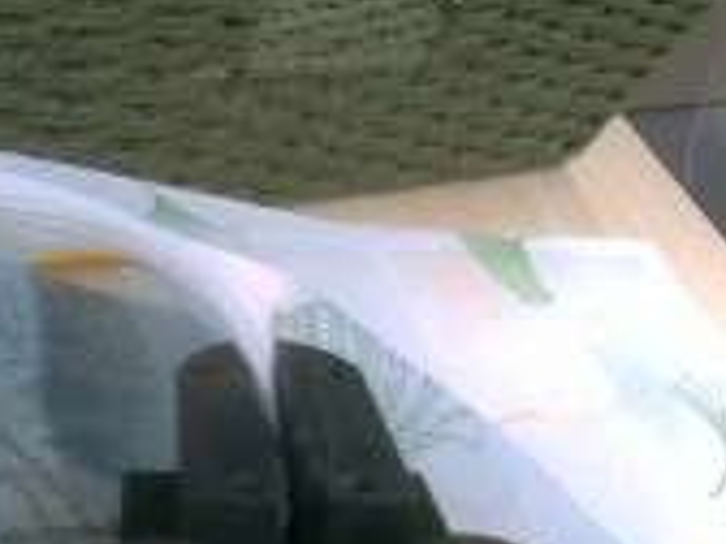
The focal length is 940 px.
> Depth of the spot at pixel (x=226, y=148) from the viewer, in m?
About 0.331 m.
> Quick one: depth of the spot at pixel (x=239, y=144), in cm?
About 33.3 cm.
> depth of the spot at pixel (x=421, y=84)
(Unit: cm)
About 36.9 cm.
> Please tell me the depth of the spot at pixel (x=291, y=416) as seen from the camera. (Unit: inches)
About 3.7 in.
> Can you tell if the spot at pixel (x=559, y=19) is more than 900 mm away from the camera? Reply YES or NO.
NO.
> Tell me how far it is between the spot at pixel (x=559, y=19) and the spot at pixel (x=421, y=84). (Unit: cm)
About 6.1 cm.
